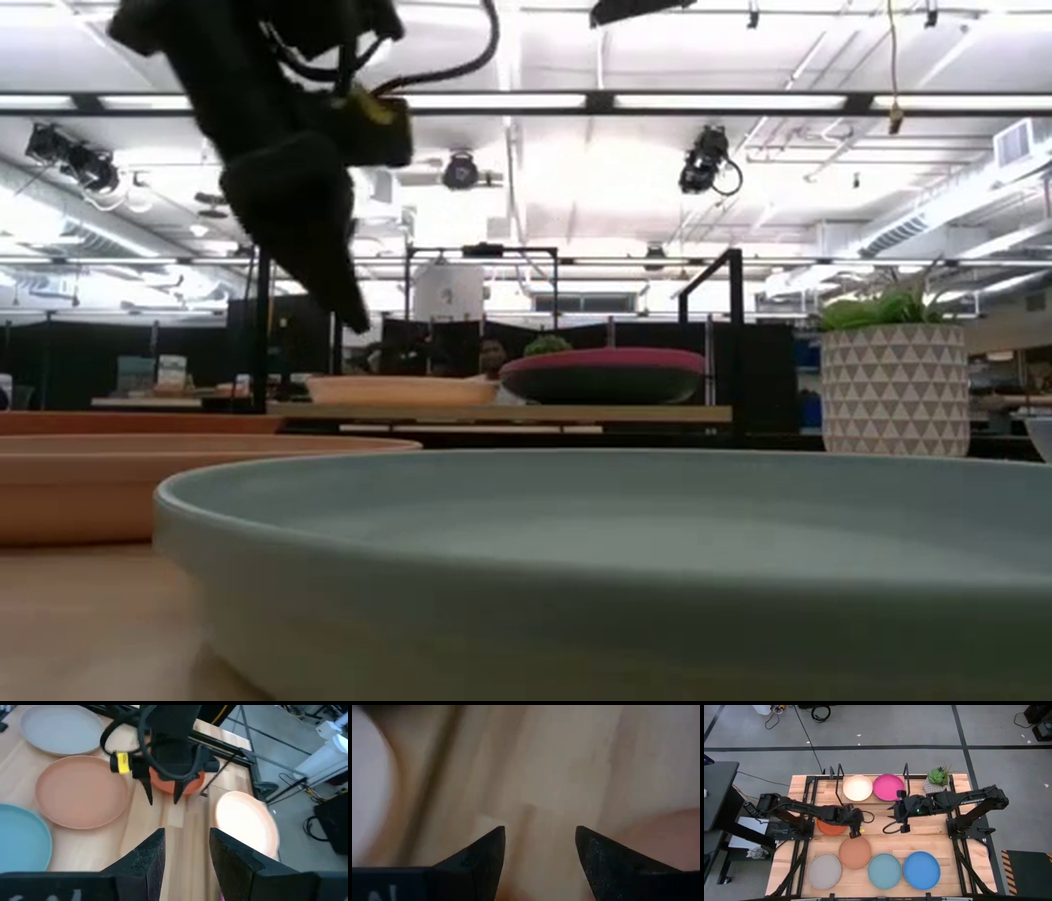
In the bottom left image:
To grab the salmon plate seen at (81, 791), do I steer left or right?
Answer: The salmon plate seen at (81, 791)? left.
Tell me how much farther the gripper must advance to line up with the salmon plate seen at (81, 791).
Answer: Close to 0.280 meters.
